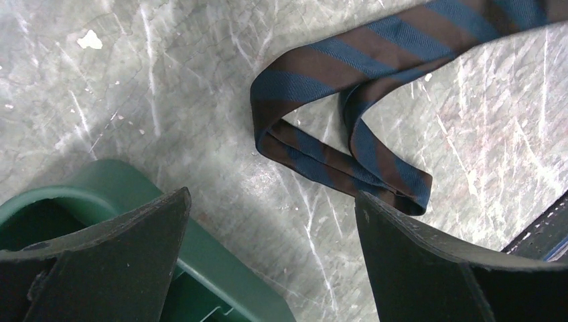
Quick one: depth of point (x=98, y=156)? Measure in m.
0.197
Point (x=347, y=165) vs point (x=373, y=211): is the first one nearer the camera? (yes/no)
no
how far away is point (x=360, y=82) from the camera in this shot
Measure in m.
0.227
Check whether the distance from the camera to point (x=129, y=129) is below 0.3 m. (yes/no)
yes
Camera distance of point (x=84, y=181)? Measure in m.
0.134
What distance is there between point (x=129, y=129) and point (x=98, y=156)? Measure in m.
0.028
